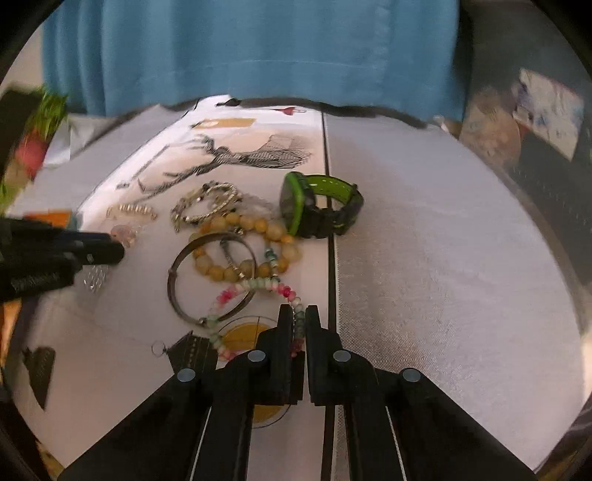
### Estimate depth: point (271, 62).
It's about 0.348 m away.

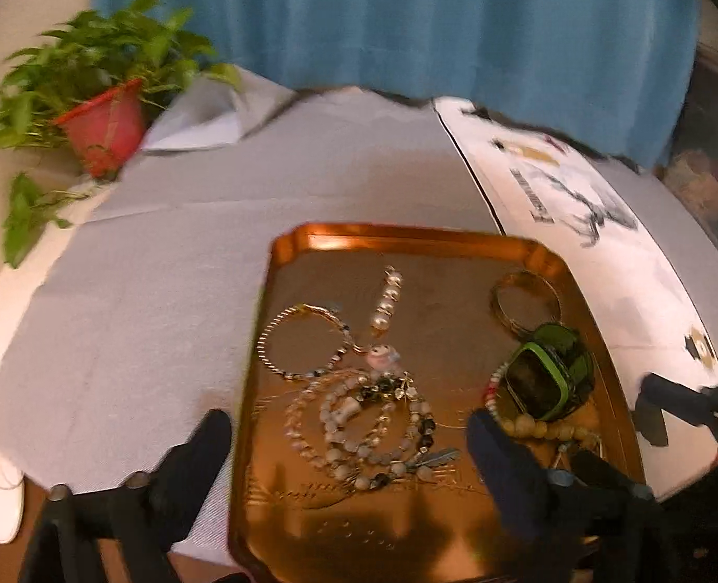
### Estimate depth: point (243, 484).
It's about 0.138 m away.

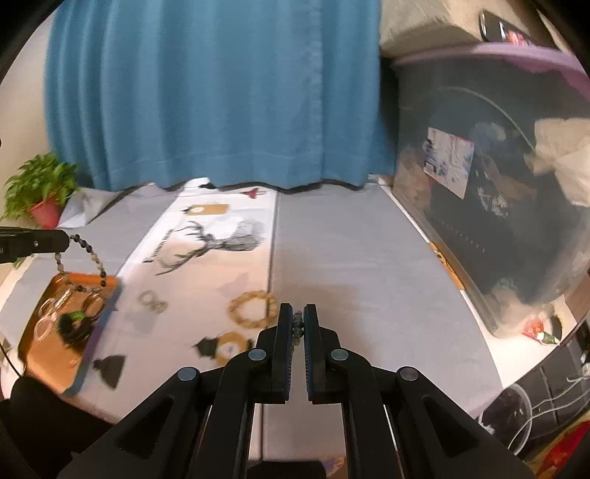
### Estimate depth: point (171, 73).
It's about 0.439 m away.

